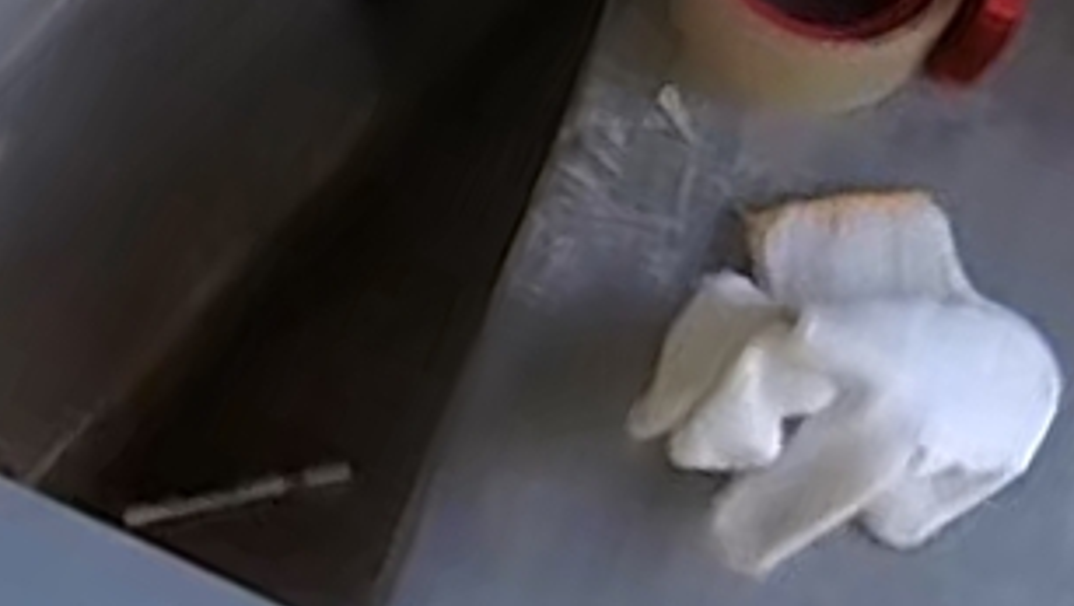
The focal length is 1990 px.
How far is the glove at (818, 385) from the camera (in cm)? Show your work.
Endpoints: (716, 552), (1028, 320)
Real span: about 11.7 cm
Span in the image = sqrt((1028 - 716)^2 + (552 - 320)^2) = 389 px
Depth = focal length * real span / span in the image = 1990 * 11.7 / 389 = 59.9 cm
